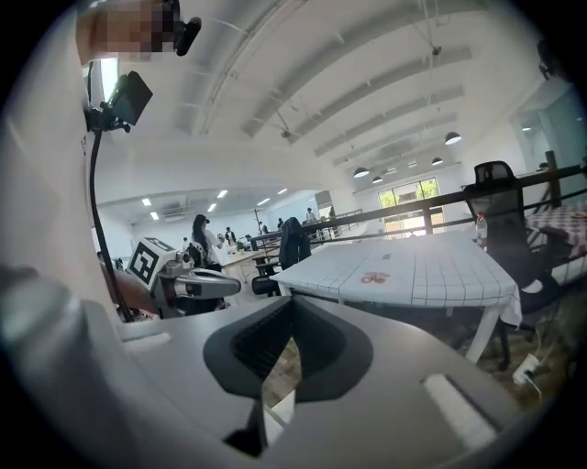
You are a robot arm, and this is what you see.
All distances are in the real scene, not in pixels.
- What's the distance between the spot at (248, 293) and the spot at (205, 303)?
- Roughly 2.67 metres
- How far away from the viewer does the chair at pixel (292, 245) sit?
- Roughly 1.65 metres
